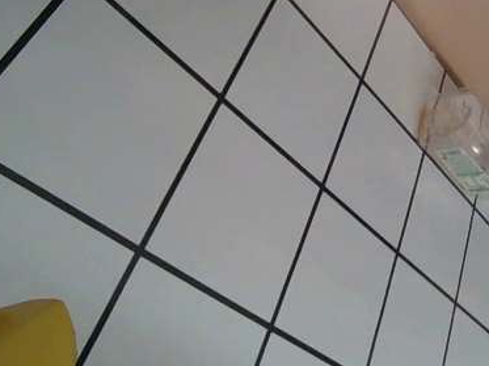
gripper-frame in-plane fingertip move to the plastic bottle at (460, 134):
11.7 centimeters to the right, then 12.1 centimeters down.
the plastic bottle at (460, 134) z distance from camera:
44.2 centimeters.
